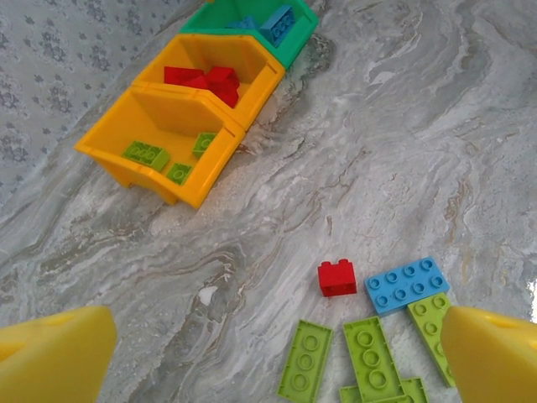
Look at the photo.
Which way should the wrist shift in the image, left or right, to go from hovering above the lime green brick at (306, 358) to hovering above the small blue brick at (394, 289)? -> right
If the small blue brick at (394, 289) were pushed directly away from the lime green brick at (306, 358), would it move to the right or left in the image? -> right
